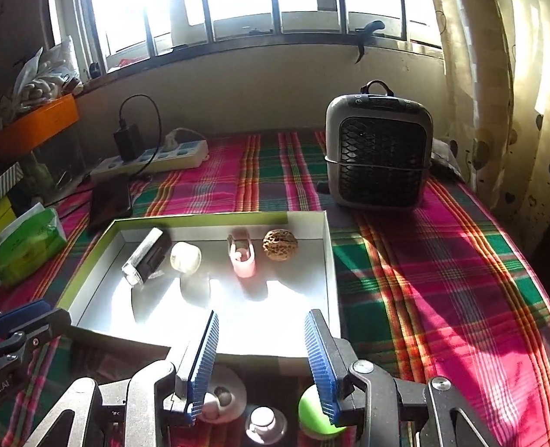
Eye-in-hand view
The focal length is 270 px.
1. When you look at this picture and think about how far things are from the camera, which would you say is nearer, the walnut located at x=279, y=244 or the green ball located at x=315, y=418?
The green ball.
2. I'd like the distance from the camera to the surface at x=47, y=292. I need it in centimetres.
About 23.9 cm.
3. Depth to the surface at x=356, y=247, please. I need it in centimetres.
About 26.5 cm.
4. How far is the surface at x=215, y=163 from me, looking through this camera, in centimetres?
About 45.7 cm.
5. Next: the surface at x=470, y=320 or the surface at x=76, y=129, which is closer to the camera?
The surface at x=470, y=320.
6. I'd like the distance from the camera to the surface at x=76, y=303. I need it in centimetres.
About 20.2 cm.
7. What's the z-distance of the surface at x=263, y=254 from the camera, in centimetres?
About 26.2 cm.
